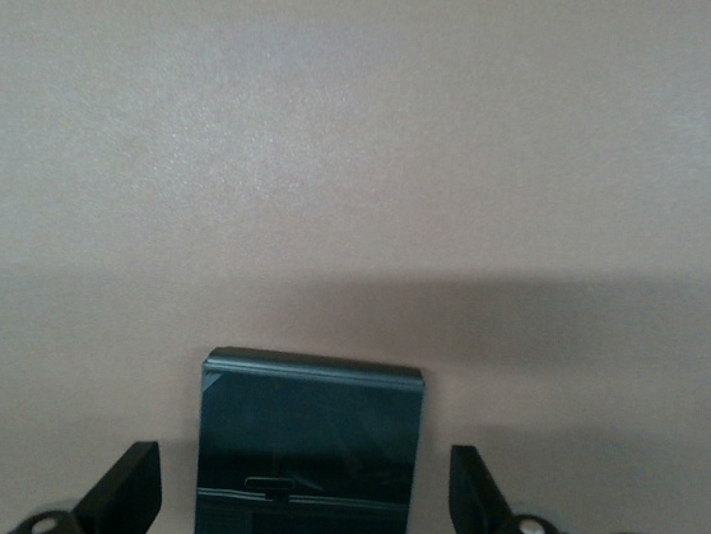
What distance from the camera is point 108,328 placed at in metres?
0.17

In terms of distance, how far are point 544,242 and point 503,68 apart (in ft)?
0.19

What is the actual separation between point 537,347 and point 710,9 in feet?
0.39

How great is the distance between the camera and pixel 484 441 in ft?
0.57

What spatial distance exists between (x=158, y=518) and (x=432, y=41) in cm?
19.4

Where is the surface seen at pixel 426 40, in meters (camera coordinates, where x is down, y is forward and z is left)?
(-0.074, 0.161, -0.023)

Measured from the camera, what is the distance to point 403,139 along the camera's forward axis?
0.16 m

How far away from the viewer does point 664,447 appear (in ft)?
0.56

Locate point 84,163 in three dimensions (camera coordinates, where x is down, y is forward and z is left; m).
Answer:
(-0.036, 0.168, 0.094)

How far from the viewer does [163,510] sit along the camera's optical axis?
0.18 m

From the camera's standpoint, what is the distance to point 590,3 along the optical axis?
0.16 m

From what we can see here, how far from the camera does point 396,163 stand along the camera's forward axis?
16.5 centimetres

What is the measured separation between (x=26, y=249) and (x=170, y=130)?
67mm

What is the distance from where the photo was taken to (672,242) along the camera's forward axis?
16.5 cm

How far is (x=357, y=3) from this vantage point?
16.1 centimetres

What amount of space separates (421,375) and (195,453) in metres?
0.09

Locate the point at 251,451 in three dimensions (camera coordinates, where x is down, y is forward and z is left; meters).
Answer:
(0.061, 0.160, 0.034)

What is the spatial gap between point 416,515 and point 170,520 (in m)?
0.09
